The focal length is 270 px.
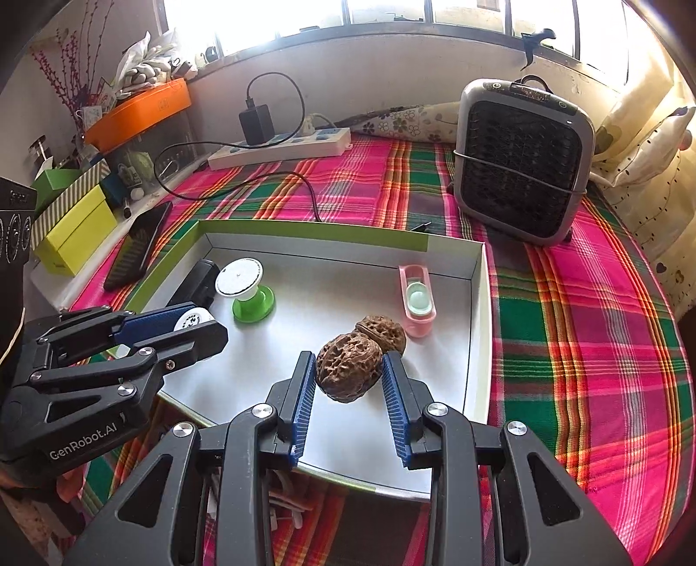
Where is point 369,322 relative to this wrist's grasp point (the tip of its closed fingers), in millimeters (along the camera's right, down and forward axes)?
(11, -20, 11)

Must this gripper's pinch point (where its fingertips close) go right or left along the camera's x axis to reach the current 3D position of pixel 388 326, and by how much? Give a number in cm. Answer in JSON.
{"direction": "right", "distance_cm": 2.1}

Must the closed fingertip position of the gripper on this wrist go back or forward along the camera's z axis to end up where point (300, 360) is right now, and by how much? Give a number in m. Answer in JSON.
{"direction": "back", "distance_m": 0.020}

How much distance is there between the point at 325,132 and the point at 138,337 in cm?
39.3

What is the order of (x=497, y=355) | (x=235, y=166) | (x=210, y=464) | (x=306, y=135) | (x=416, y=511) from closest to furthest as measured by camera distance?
(x=210, y=464)
(x=416, y=511)
(x=497, y=355)
(x=306, y=135)
(x=235, y=166)

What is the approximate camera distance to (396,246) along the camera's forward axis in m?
0.178

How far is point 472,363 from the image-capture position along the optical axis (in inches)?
5.37

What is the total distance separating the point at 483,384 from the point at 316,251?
0.151 meters

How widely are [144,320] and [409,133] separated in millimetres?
424

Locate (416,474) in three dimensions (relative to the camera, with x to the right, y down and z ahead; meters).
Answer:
(0.035, 0.090, 0.107)

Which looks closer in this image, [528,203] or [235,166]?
[528,203]

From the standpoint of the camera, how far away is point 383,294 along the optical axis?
18.1 centimetres

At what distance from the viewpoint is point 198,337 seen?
4.72 inches

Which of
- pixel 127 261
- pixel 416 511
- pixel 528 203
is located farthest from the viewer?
pixel 127 261

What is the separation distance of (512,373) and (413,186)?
0.726 ft

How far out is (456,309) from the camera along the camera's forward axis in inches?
6.49

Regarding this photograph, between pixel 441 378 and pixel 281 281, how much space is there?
0.133 metres

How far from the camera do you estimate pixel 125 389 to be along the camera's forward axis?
0.067 m

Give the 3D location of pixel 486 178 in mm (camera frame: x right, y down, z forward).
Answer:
(115, -93, 185)

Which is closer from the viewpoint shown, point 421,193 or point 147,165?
point 421,193

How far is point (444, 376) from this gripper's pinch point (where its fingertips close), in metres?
0.056

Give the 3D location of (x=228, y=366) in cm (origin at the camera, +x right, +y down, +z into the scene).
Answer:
(-7.7, 4.9, 15.8)

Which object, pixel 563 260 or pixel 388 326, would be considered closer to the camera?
pixel 388 326

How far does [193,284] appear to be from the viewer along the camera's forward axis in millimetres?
176

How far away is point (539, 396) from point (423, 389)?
3.70 inches

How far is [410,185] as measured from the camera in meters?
0.280

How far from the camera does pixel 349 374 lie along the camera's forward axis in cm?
10.2
